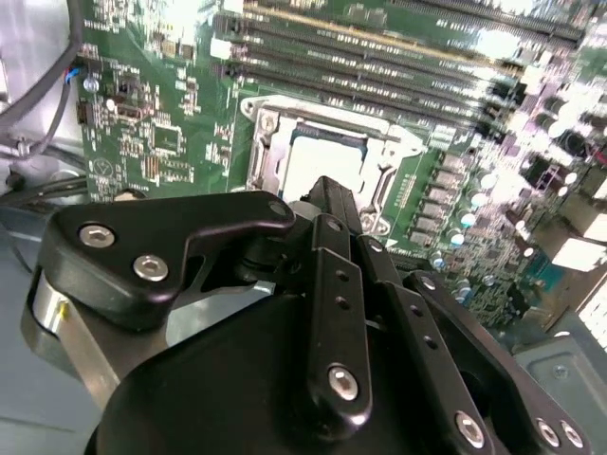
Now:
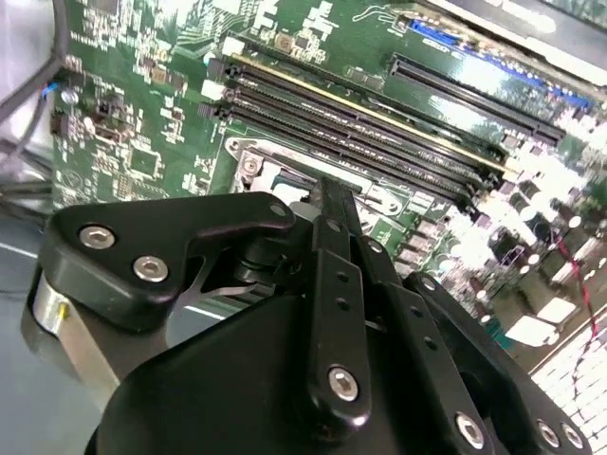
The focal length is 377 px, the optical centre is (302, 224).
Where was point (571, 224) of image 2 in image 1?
[605, 133]
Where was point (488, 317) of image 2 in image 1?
[532, 250]
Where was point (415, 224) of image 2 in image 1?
[440, 161]
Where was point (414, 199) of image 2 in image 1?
[435, 134]
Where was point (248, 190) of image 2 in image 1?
[268, 150]
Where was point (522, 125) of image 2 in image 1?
[536, 32]
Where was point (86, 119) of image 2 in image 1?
[109, 102]
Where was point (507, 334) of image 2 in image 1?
[554, 261]
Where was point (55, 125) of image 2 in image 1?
[81, 115]
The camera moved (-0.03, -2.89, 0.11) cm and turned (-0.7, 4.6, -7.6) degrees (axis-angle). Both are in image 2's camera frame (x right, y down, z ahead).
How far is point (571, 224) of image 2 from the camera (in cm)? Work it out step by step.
Same point in image 1: (605, 133)
Lens distortion: small
With the camera's turn undone = (605, 133) rotated by (0.7, -4.6, 7.6) degrees = (568, 170)
Shift in y = 170 - 224 = -54 px
Pixels from centre = 170 - 224 = -54 px
Depth = (focal length * move down - pixels from centre * move ahead) / shift = (377 * (-2.89) - (-54) * 0.11) / (-54) = (-1089.53 - (-5.94)) / (-54) = -1083.59 / (-54) = 20.1 cm
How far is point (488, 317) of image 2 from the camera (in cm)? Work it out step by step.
Same point in image 1: (532, 250)
Lens distortion: small
With the camera's turn undone = (532, 250) rotated by (0.7, -4.6, 7.6) degrees = (487, 271)
Shift in y = 271 - 317 = -46 px
Pixels from centre = 271 - 224 = 47 px
Depth = (focal length * move down - pixels from centre * move ahead) / shift = (377 * (-2.89) - 47 * 0.11) / (-46) = (-1089.53 - 5.17) / (-46) = -1094.7 / (-46) = 23.8 cm
